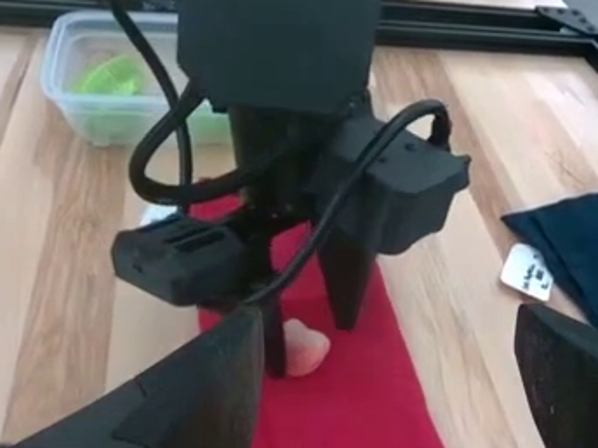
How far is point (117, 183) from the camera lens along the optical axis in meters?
0.410

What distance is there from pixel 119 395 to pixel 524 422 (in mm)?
300

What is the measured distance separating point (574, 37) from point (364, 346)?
0.502 metres

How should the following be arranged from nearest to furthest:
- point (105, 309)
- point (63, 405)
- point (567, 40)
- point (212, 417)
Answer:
point (212, 417)
point (63, 405)
point (105, 309)
point (567, 40)

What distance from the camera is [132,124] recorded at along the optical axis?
16.43 inches

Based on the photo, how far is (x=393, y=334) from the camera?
337 millimetres

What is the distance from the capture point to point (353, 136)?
242 mm

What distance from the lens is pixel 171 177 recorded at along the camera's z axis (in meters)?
0.419

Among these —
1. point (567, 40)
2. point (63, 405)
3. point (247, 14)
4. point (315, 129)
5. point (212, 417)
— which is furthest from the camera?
point (567, 40)

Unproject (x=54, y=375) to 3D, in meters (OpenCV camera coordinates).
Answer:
(-0.128, 0.080, 0.305)

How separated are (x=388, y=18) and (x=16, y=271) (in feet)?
1.512

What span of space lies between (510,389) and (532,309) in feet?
0.844

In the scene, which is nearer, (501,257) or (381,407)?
(381,407)

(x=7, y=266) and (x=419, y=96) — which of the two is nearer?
(x=7, y=266)

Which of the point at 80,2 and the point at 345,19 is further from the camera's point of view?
the point at 80,2

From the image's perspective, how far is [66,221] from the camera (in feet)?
1.247

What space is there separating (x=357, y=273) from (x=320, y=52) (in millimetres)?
154

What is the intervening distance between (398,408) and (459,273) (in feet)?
0.396

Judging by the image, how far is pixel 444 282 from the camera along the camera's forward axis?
14.94 inches

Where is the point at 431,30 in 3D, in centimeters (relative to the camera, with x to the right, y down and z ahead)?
(14.5, -21.0, 60.4)

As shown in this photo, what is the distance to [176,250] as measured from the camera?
0.723 feet

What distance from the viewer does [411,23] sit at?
2.003ft

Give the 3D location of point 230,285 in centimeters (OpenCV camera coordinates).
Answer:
(-2.7, 2.5, 23.1)
